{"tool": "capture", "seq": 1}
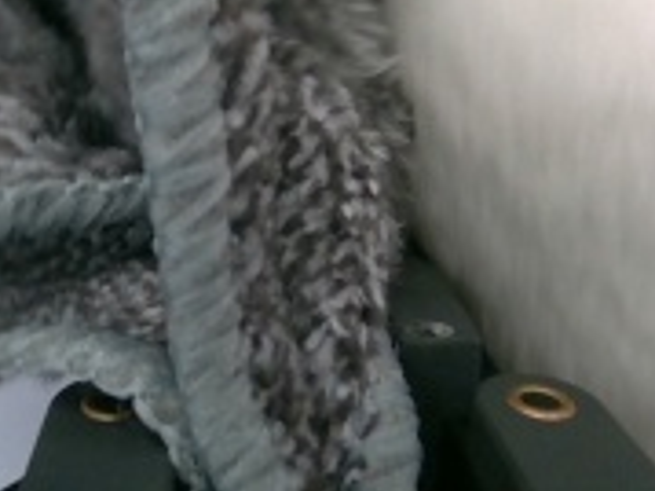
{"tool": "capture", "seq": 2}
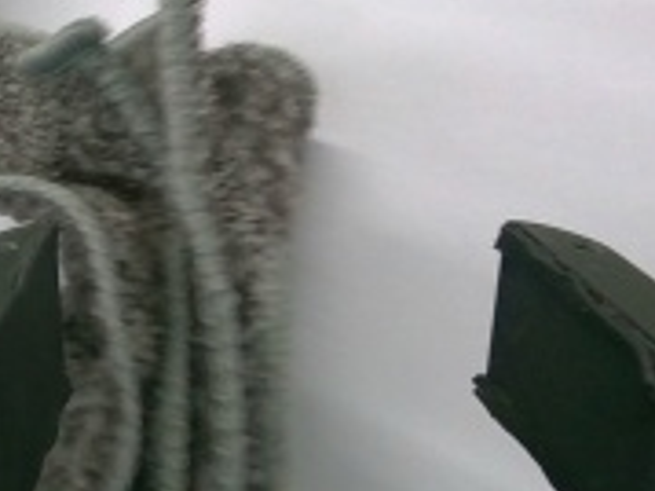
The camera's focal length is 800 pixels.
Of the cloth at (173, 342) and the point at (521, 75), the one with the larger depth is the point at (521, 75).
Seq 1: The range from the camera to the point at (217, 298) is 2.7 inches.
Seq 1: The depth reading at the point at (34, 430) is 7.7 inches.
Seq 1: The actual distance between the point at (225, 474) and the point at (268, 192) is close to 1.0 inches.
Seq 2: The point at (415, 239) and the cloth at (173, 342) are 2.5 inches apart.
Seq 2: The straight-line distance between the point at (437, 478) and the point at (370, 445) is 0.6 inches.
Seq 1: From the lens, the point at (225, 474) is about 2.7 inches away.
